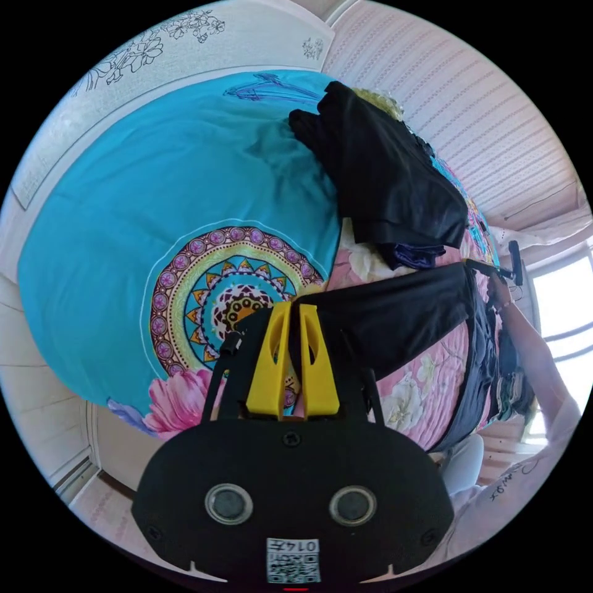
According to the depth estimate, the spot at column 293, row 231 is 22.7 centimetres from the camera.
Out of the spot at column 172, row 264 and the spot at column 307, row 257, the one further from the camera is the spot at column 307, row 257.
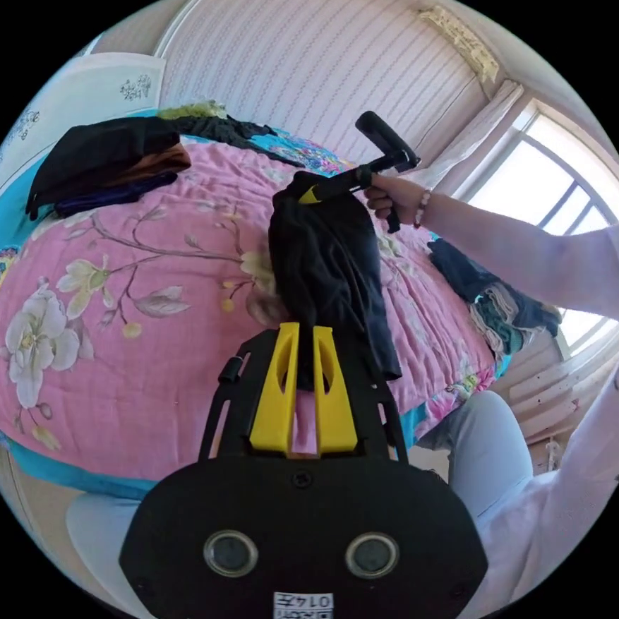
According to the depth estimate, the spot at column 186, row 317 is 20.0 centimetres from the camera.
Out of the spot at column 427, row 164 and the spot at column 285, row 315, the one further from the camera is the spot at column 427, row 164.
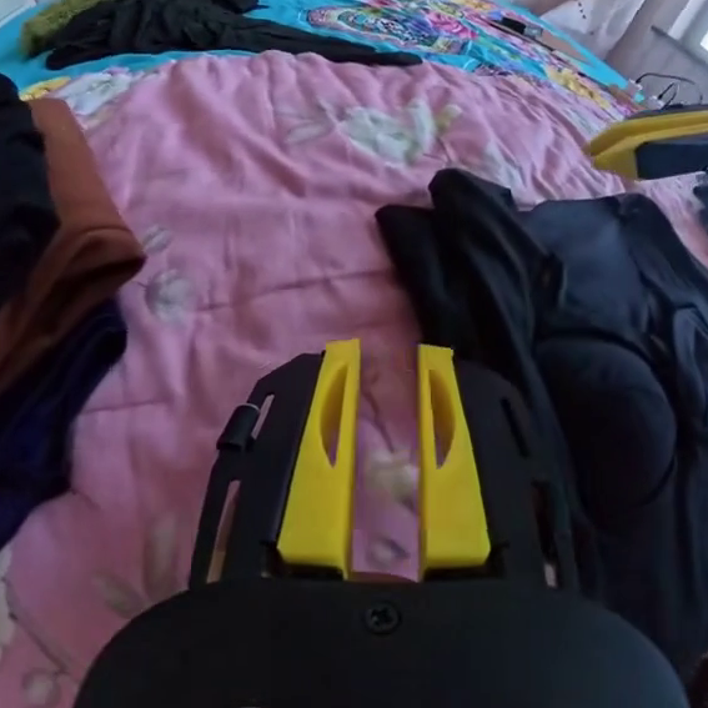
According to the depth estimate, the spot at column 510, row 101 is 47.6 centimetres from the camera.
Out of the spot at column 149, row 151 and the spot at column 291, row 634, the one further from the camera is the spot at column 149, row 151.
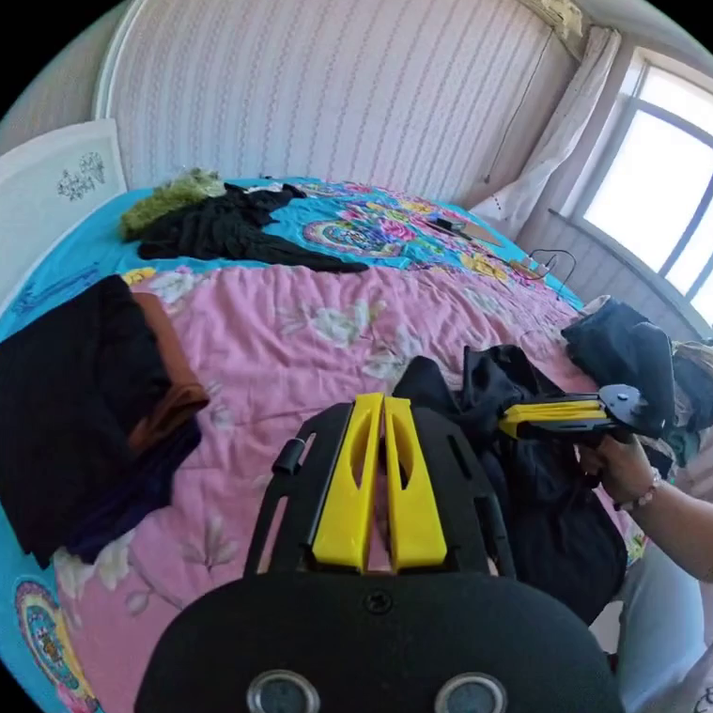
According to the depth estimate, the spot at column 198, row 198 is 88.7 centimetres from the camera.
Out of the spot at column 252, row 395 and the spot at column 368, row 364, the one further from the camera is the spot at column 368, row 364.
